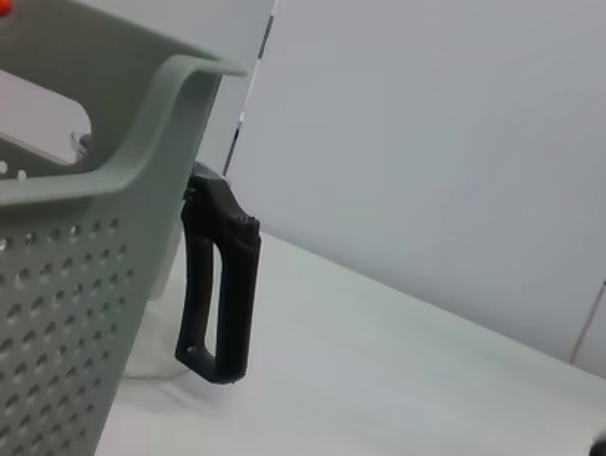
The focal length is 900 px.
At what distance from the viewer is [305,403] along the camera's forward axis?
0.54 meters

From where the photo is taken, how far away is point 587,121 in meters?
0.83

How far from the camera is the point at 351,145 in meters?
0.90

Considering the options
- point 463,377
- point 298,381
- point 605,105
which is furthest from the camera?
point 605,105

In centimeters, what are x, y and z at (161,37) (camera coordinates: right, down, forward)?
(-5.3, -7.2, 34.4)

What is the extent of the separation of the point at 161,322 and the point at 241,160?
0.39 meters

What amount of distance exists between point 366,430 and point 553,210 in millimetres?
400

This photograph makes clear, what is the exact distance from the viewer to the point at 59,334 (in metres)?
0.27

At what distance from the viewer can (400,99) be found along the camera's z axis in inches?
34.79

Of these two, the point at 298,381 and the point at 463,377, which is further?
the point at 463,377

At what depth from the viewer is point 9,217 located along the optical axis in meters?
0.22

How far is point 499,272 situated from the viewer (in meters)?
0.87

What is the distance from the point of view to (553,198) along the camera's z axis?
0.85 metres

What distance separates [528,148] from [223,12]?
310 millimetres

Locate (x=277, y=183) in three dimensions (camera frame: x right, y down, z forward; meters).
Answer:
(-0.026, -0.046, 0.934)

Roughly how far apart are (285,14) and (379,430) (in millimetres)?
505

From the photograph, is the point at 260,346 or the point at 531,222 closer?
the point at 260,346

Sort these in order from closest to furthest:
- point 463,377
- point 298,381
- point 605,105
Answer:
point 298,381, point 463,377, point 605,105

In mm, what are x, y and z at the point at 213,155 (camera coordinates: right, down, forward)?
(-93, -75, 933)

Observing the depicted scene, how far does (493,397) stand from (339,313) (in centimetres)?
14.5

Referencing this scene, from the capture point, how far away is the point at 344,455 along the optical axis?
1.613 feet

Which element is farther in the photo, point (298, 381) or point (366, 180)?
point (366, 180)

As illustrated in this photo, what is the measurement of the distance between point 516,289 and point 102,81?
23.62 inches
